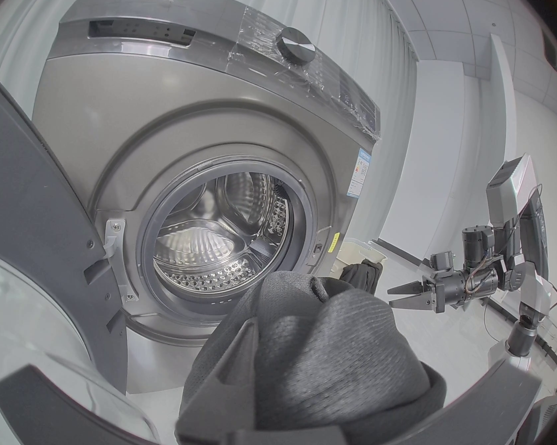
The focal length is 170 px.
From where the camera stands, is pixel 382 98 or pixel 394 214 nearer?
pixel 382 98

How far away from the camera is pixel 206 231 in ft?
1.765

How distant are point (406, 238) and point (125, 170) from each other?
269.7cm

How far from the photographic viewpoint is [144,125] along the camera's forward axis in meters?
0.133

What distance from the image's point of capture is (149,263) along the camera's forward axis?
0.189m

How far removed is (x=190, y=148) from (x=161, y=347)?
1.172 ft

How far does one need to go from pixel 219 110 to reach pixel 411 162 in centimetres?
265.0

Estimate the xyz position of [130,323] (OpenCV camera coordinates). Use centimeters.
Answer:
(-24.0, 16.6, 19.3)

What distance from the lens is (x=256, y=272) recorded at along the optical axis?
45.4cm

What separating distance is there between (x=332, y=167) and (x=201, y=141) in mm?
240

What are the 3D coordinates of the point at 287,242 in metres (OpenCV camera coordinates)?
(0.022, 0.048, 0.415)

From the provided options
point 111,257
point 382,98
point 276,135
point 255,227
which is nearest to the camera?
point 111,257

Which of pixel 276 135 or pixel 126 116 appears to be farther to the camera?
pixel 276 135

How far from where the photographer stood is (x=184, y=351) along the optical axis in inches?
10.79

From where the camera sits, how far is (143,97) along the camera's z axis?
0.120m

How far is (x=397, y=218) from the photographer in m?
2.131

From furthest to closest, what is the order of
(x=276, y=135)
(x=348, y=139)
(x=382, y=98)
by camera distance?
1. (x=382, y=98)
2. (x=348, y=139)
3. (x=276, y=135)

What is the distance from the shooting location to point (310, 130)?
0.844ft

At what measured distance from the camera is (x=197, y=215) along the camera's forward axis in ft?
1.630

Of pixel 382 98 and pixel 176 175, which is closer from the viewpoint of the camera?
pixel 176 175

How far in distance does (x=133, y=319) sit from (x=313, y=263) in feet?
1.306

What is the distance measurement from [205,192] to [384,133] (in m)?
1.766

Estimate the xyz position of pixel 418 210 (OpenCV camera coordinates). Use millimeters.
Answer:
(1843, -177, 1926)
